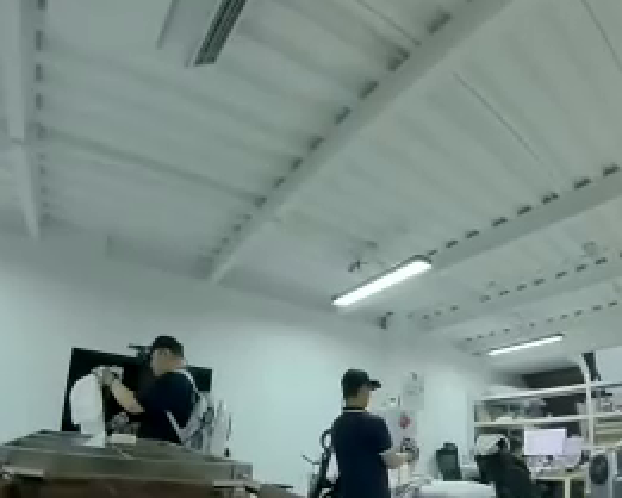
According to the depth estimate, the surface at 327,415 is 3.88 m from the camera.
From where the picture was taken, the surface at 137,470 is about 0.47 m away.
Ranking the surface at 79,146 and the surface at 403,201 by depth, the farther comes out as the surface at 403,201.
